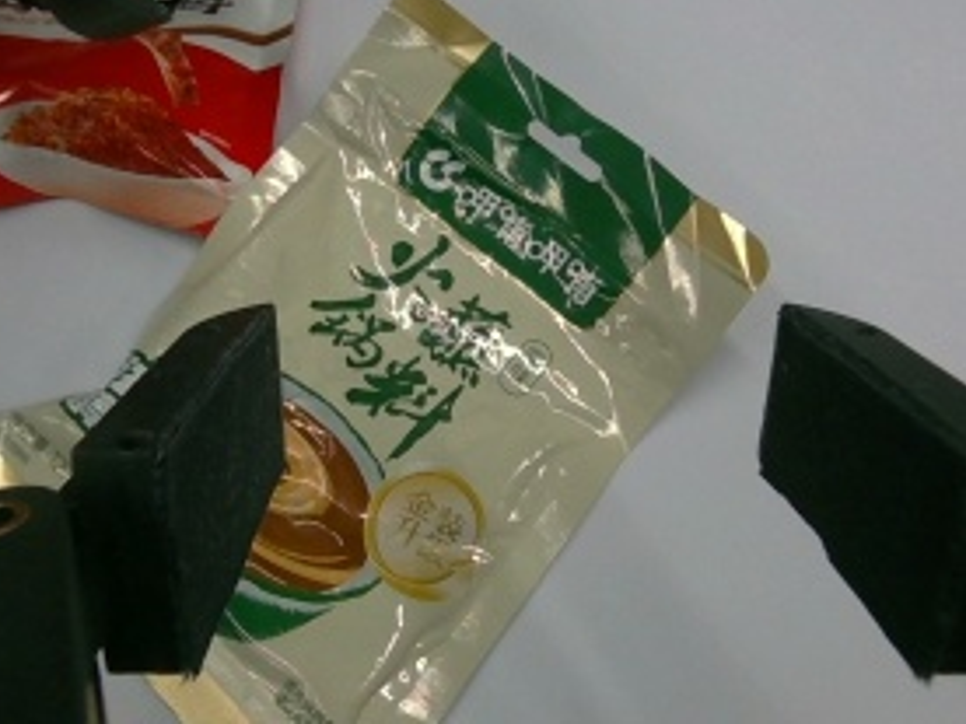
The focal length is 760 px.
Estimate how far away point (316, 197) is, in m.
0.209
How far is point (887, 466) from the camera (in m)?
0.077
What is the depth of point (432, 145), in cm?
21.5
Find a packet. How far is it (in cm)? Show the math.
Location: (509, 295)
Edges: (220, 225), (547, 557)
Span in pixels = sqrt((547 - 220)^2 + (557 - 225)^2) = 466 px
Actual span: about 12.0 cm
Depth = focal length * actual span / span in pixels = 760 * 12.0 / 466 = 19.6 cm
